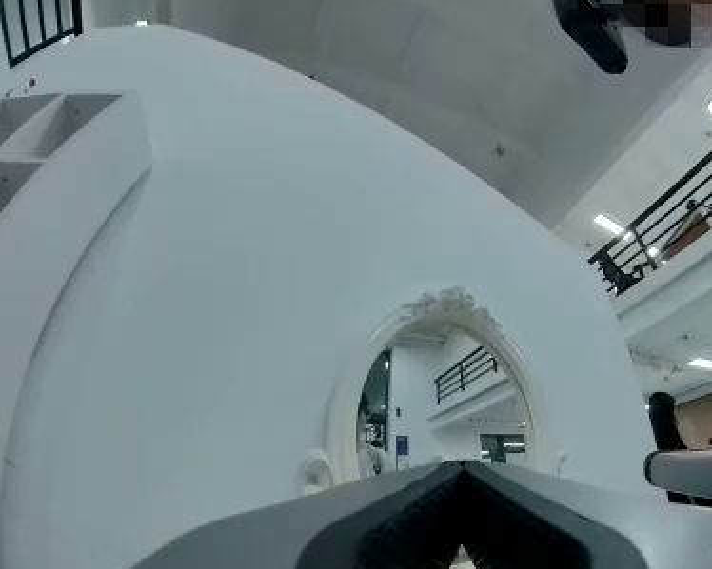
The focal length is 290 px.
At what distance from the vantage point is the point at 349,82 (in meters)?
3.903

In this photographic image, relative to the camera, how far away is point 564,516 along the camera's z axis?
4.5cm

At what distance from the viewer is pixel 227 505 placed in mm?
434

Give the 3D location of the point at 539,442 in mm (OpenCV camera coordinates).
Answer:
(437, 401, 549)

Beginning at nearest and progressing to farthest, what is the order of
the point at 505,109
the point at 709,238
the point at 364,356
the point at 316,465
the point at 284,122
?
the point at 316,465 → the point at 364,356 → the point at 284,122 → the point at 709,238 → the point at 505,109

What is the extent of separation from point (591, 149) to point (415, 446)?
194.76 inches

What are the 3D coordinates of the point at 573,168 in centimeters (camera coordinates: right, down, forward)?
(327.6, -200.0, 355.7)

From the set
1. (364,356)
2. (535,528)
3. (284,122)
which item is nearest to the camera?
(535,528)

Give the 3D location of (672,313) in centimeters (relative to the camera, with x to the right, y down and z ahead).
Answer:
(311.7, 20.5, 173.0)

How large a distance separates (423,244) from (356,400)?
0.530 m

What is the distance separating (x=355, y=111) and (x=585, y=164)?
4.176 meters

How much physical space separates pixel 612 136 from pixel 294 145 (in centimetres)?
465.2

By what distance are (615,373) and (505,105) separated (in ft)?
13.782

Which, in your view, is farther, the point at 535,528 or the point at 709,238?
the point at 709,238

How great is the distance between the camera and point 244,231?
2.572 feet

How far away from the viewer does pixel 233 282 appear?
2.268 feet

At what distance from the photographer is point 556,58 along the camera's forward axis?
274.3cm

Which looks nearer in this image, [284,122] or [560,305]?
[560,305]

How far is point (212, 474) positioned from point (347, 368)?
326 mm

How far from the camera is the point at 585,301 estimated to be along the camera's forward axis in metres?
0.944

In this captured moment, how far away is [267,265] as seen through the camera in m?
0.733

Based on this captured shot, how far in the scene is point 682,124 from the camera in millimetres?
2197

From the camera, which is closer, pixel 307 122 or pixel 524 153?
pixel 307 122
